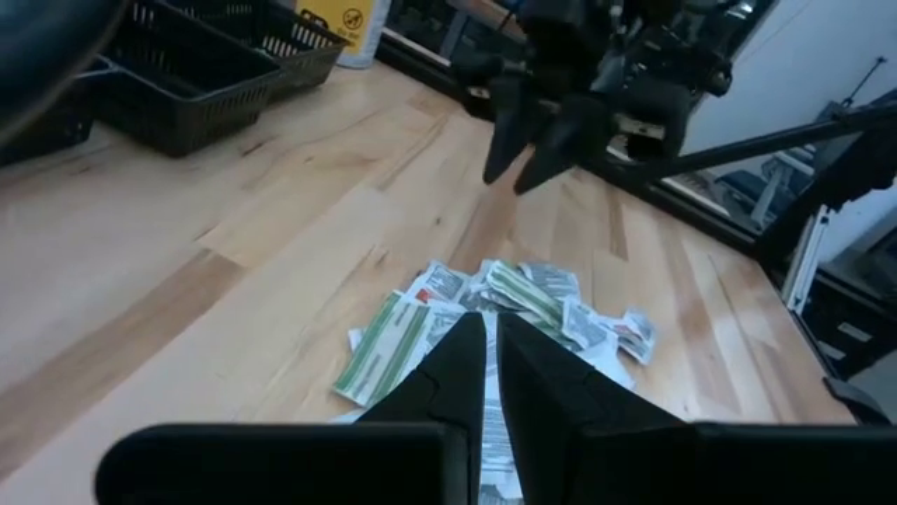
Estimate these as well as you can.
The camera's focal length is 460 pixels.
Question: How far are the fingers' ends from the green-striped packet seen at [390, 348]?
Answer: The gap is 14.6 cm.

